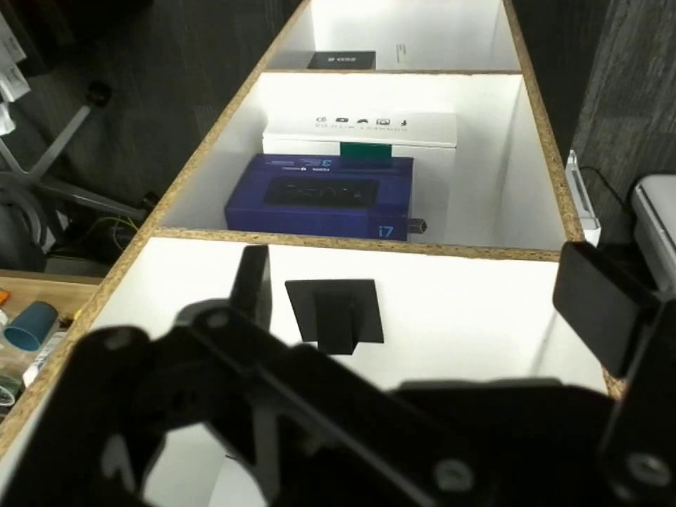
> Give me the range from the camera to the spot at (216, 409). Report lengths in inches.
The spot at (216, 409) sits about 4.2 in away.
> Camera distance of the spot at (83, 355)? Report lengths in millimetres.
The spot at (83, 355) sits about 99 mm away.
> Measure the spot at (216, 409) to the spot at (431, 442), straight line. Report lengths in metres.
The distance is about 0.052 m.
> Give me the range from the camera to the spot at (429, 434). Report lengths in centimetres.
Its depth is about 7.5 cm.
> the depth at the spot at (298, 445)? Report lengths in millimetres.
Roughly 91 mm.
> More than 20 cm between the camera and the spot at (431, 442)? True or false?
false
